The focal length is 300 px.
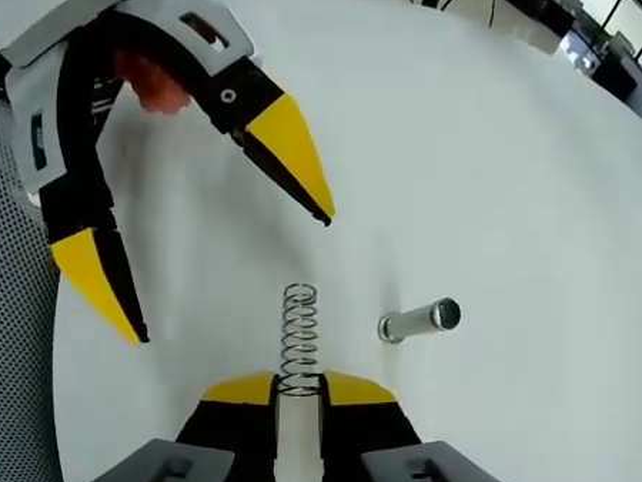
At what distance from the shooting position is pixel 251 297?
0.493 ft

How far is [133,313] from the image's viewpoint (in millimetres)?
94

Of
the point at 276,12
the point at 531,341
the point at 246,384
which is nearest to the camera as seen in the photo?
the point at 246,384

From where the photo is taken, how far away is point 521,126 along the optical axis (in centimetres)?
24.0

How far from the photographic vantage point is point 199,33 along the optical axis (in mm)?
96

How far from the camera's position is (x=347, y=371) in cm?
14.2

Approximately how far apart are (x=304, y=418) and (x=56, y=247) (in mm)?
132

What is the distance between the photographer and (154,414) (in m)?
0.12

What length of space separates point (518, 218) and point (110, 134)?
0.32 metres

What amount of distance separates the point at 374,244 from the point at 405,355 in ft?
0.21

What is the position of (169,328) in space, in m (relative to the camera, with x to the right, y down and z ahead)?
(-0.078, 0.046, 0.138)

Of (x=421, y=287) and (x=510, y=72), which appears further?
(x=510, y=72)

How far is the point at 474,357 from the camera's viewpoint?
0.496 ft

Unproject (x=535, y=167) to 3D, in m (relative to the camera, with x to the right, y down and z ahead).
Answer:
(0.198, -0.066, 0.220)

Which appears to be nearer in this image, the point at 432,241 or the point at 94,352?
the point at 94,352

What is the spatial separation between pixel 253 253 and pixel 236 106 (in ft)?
0.27

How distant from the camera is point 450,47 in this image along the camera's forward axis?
277 mm

